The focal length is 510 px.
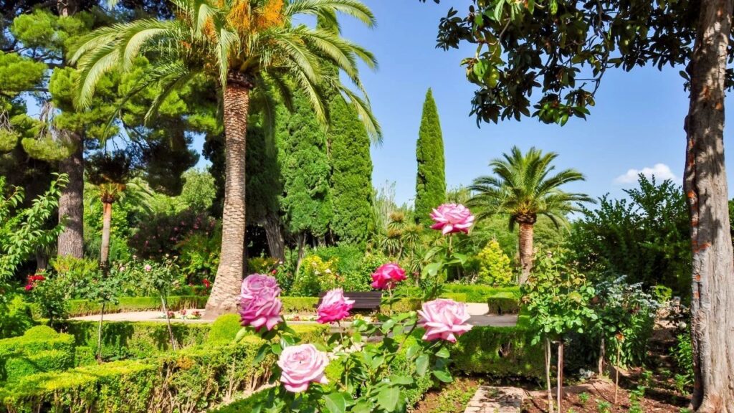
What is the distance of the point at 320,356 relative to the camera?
160 centimetres

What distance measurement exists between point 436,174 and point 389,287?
24.5m

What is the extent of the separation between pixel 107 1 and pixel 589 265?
10.0 metres

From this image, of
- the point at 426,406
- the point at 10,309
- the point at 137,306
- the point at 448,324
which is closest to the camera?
the point at 448,324

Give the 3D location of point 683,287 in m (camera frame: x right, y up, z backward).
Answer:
(4.35, -1.12, -7.04)

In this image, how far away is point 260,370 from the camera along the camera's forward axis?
6.24m

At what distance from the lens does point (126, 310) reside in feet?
46.0

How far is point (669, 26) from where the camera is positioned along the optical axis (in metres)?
6.00

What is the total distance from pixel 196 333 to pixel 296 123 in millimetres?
15054

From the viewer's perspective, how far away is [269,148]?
14.2 metres

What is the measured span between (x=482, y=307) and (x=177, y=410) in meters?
13.7

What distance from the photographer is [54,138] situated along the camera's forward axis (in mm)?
14844

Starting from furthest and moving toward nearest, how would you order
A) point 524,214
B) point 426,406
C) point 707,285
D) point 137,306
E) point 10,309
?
1. point 524,214
2. point 137,306
3. point 10,309
4. point 426,406
5. point 707,285

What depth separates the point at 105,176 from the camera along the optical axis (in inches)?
720

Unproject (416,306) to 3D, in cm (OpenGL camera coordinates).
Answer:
(143, -287, -1467)

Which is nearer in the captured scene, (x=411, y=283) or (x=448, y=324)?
(x=448, y=324)

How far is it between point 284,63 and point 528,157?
998 centimetres

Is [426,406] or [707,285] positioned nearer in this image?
[707,285]

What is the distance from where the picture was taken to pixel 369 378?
7.69 feet

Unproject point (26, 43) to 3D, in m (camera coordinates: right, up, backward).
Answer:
(-9.55, 4.58, -14.37)

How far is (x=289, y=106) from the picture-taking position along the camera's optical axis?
13484mm

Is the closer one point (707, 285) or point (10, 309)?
point (707, 285)

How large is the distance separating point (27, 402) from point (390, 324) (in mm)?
3415
